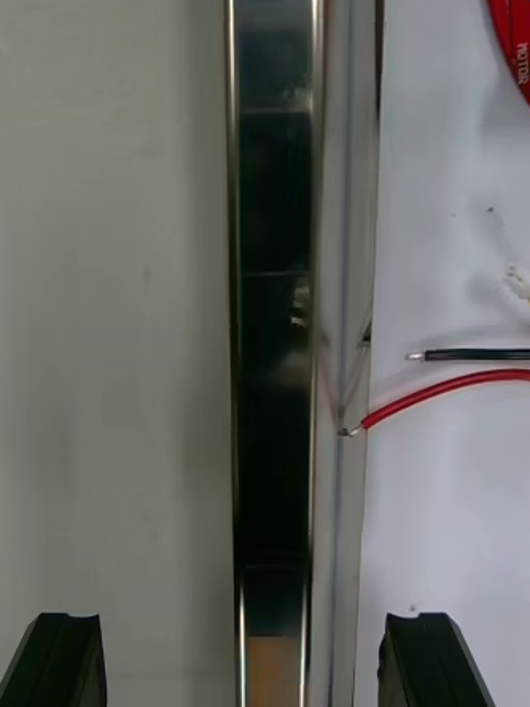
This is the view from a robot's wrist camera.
Tell me how far into the scene point 403,296 sits, measured from the camera. [mm] No need to be exact.
106 mm
Tell me how far into the scene point 514,518 sits, measured from the camera. [mm] No need to be exact.
119 mm
Tell me how far into the scene point 78,503 sits, measured from the camera. [mm] No need to be exact.
124 mm
Tell me how far into the scene point 110,421 sits, measured from the camera. [mm] No need to be exact.
118 mm
Tell me how far into the scene point 99,18 sits, measured from the camera. [mm] No need to be exact.
96 mm
